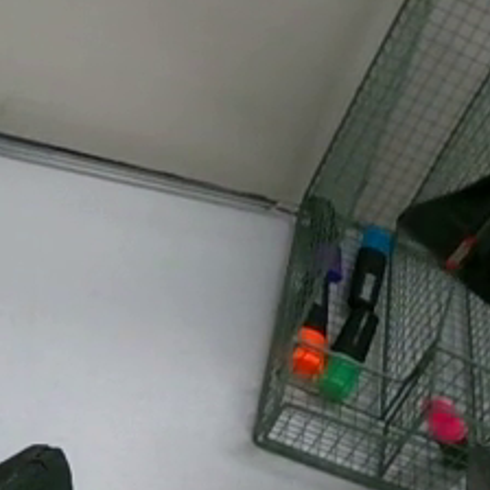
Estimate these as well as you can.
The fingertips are 31.1 centimetres off the table.
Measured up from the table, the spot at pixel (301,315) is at 2.1 centimetres.
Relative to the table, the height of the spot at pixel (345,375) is 1.7 centimetres.
